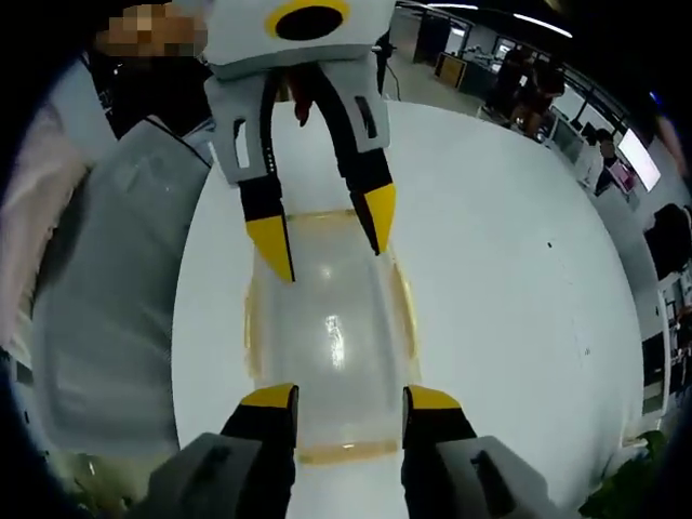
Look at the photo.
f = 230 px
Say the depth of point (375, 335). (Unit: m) Point (375, 335) sits about 0.215 meters away.
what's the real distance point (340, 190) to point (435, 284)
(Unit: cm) approx 17.4 centimeters
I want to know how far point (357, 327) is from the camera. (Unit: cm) 21.7 centimeters.
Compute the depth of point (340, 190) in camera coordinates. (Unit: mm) Close to 294 millimeters.
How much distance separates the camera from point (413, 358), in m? Looks like 0.207 meters.
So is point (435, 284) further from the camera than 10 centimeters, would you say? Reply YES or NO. YES.
